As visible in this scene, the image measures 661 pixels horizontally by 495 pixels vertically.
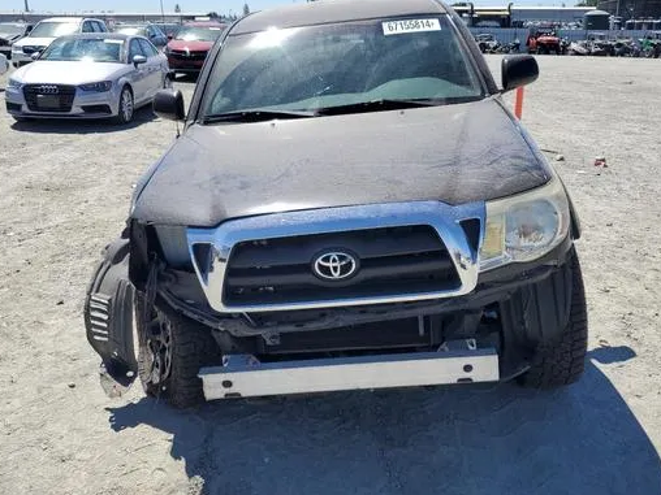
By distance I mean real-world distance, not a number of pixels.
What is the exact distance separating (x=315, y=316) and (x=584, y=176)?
5.91 metres

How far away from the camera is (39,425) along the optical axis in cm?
316

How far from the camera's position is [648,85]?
18.7 m

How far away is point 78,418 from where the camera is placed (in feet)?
10.5

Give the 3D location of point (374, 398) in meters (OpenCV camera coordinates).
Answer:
(0.22, 0.75, 3.23)

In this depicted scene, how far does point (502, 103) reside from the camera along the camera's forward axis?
3519mm

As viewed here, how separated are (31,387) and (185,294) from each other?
146 centimetres

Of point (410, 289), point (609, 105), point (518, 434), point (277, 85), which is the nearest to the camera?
point (410, 289)

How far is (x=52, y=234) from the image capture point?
5.87 meters

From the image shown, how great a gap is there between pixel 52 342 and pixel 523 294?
2.85m

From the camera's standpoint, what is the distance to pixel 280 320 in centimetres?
250

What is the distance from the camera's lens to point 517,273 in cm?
248

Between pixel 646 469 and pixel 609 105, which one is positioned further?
pixel 609 105

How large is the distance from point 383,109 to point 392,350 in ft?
4.80

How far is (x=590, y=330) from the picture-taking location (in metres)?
3.82

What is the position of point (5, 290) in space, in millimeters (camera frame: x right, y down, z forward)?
(-2369, 312, 4707)

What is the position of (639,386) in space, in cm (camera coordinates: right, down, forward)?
(157, 70, 326)

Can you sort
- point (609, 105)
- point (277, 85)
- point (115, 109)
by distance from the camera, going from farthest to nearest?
point (609, 105) > point (115, 109) > point (277, 85)

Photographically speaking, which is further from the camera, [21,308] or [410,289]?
[21,308]

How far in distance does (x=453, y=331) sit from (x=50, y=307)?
3009 mm

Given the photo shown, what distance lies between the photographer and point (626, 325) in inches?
153

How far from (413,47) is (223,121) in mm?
1246

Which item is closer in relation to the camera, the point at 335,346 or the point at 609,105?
the point at 335,346
